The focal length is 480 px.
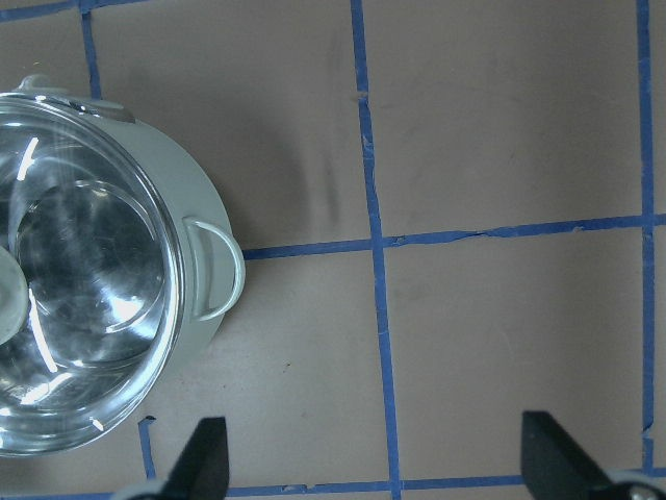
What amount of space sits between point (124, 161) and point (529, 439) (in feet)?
0.931

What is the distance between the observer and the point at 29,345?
40.5 centimetres

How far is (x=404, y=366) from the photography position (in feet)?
1.473

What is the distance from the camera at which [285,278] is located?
44.6cm

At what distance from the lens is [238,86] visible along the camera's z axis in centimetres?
42.7

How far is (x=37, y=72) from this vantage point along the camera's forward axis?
439 mm

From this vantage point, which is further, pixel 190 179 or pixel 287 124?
pixel 287 124

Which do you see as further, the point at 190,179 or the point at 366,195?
the point at 366,195

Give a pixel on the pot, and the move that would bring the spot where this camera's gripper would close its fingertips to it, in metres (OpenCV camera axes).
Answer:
(204, 223), offset (-0.103, -0.076, 0.169)

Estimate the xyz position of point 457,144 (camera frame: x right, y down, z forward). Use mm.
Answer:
(103, -89, 419)

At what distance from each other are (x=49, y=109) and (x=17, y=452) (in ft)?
0.792

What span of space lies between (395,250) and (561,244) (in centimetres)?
14.5

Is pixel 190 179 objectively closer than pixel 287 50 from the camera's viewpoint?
Yes

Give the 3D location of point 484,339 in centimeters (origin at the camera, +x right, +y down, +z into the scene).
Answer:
(13.3, 8.4, 44.0)

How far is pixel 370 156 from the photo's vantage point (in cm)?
42.6

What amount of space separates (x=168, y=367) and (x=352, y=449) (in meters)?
0.215

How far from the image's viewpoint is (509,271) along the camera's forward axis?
1.411 ft

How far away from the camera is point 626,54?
400 millimetres
